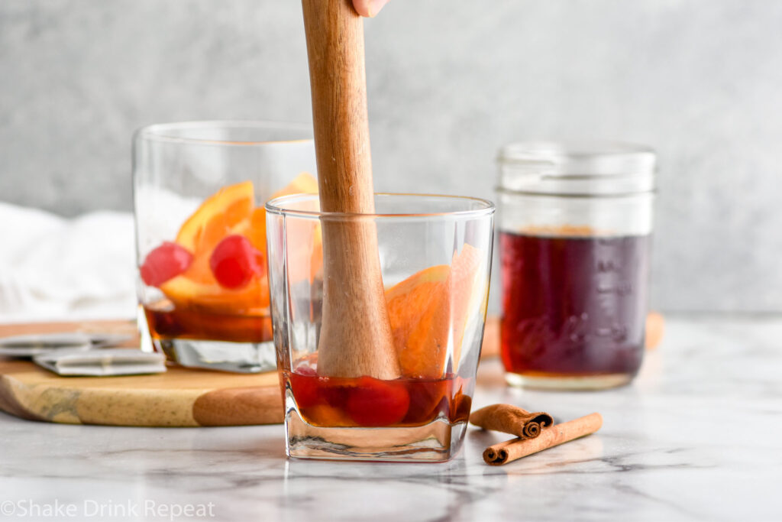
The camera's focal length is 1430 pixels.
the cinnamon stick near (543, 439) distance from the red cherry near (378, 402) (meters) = 0.078
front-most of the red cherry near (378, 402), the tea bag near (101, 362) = red cherry
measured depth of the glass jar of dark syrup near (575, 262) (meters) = 0.644
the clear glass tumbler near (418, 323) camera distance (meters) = 0.531
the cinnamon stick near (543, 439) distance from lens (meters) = 0.562
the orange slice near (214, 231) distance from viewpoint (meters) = 0.623
